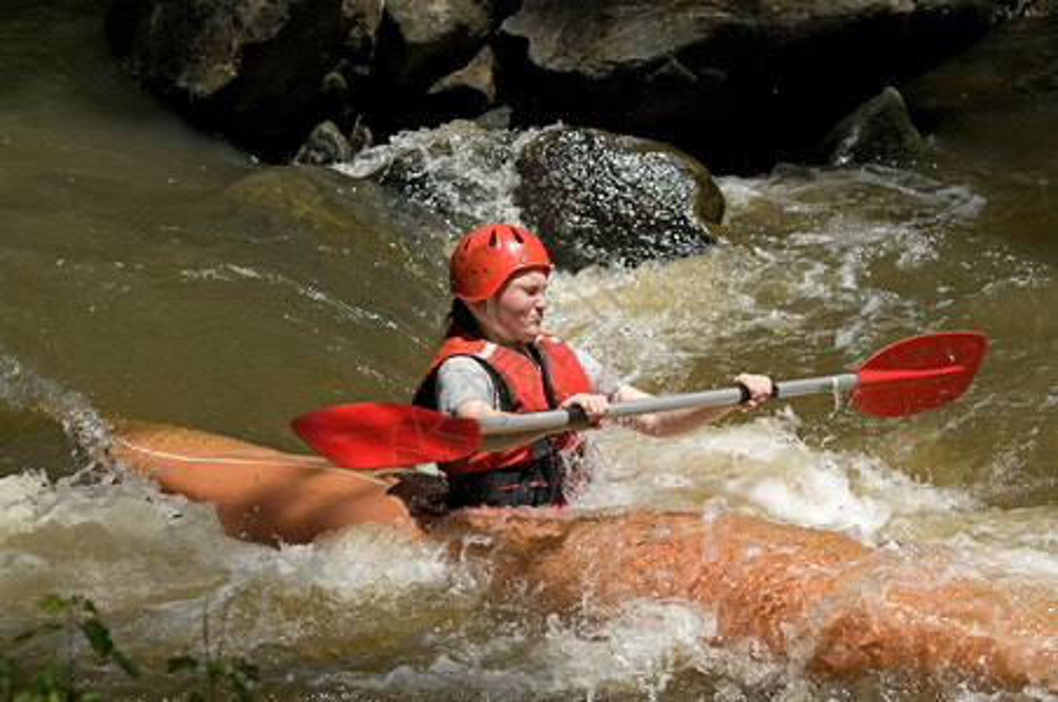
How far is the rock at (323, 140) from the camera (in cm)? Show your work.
Opposite edges: (295, 154), (353, 154)
Real size ≈ 37.5 cm
Size in the image = 353 − 295 = 58 px
Focal length ≈ 2500 px
Depth = focal length × real size / size in the image = 2500 × 37.5 / 58 = 1616.4 cm
